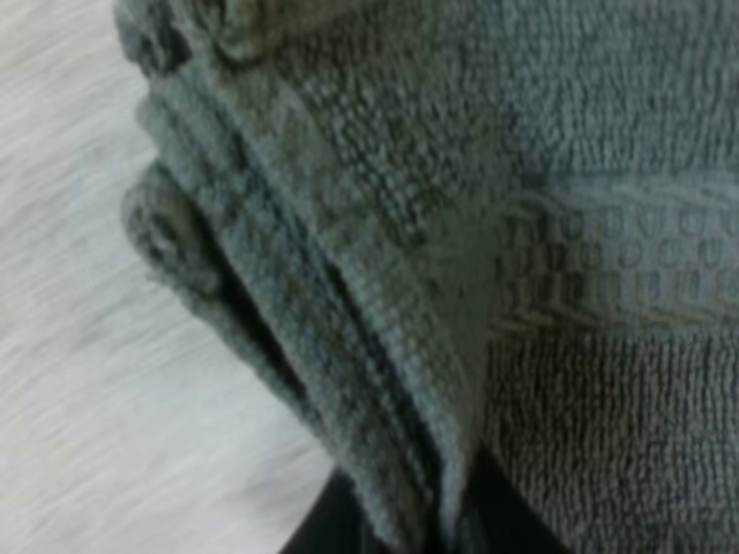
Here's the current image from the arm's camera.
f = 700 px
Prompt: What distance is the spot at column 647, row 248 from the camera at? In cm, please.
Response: Close to 11.2 cm.

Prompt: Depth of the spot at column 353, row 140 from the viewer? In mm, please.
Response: About 102 mm from the camera.

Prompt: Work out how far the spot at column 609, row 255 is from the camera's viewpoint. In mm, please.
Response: 113 mm or so.

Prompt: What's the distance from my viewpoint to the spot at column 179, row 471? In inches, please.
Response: The depth is 5.8 in.

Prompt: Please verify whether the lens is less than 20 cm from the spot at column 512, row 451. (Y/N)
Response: Y

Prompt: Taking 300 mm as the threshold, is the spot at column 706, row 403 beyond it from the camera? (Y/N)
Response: N

